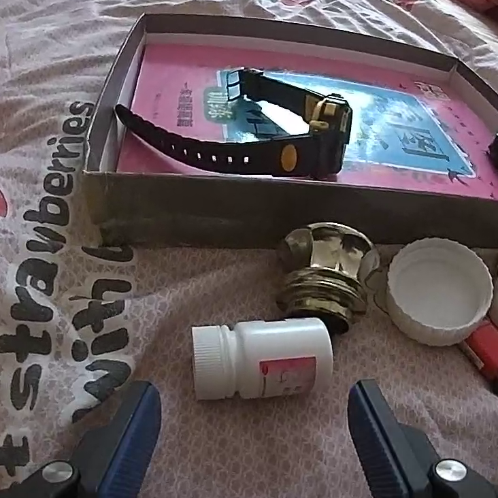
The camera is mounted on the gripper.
Which side of the brass-coloured faceted knob near (326, 276) do I nudge, left or right, so it ends up closer to the middle of the image? Answer: right
Suppose a light puff of air blows the white ribbed cap near (440, 293) slightly toward the camera's right. Do the white ribbed cap near (440, 293) and the white pill bottle near (262, 358) end up closer together or further apart? Answer: further apart
To get the white pill bottle near (262, 358) sliding toward the white ribbed cap near (440, 293), which side of it do I hit, right or left, camera view? Answer: left
Would the brass-coloured faceted knob near (326, 276) be in the half of this photo touching the neighbouring image if the neighbour went on the right? Answer: yes
Is a small rightward camera yaw a good way to centre the shallow grey cardboard box near (330, 211)? Answer: yes
